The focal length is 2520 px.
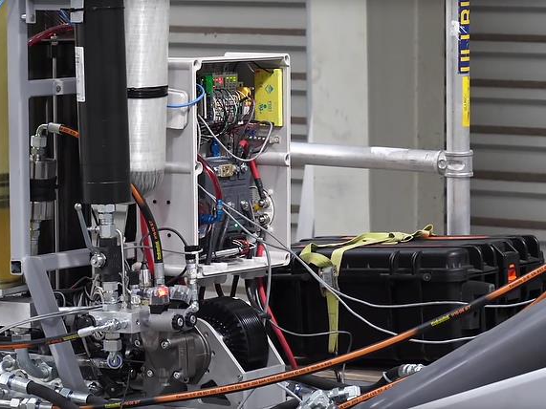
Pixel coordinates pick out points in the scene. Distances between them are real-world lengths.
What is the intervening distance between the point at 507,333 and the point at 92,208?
2.31 meters

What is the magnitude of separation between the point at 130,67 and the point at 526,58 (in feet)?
21.3

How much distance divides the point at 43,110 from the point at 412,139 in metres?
6.06

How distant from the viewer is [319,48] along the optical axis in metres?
14.4

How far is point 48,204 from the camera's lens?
27.8 feet

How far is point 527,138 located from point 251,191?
5.12 m

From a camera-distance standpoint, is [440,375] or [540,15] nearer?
[440,375]

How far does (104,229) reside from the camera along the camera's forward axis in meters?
8.04

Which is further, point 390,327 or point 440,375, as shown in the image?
point 390,327

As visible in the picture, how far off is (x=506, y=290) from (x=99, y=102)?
1522mm

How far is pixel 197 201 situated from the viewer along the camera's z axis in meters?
8.67

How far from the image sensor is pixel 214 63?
9.16 meters

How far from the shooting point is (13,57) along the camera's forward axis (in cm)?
822

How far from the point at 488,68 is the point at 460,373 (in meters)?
7.75

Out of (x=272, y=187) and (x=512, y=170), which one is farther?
(x=512, y=170)

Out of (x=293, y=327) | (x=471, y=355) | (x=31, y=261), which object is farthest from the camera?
(x=293, y=327)

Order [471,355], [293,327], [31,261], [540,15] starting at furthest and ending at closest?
1. [540,15]
2. [293,327]
3. [31,261]
4. [471,355]

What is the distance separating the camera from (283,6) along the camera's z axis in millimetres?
15062

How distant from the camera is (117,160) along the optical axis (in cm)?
776

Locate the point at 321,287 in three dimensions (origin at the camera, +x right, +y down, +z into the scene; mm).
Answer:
(186, 316, 9612)

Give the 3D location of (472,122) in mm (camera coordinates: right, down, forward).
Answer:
(1156, -473, 14580)

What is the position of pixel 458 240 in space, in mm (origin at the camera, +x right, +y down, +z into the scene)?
(728, 141, 9890)

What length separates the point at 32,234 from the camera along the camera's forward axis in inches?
331
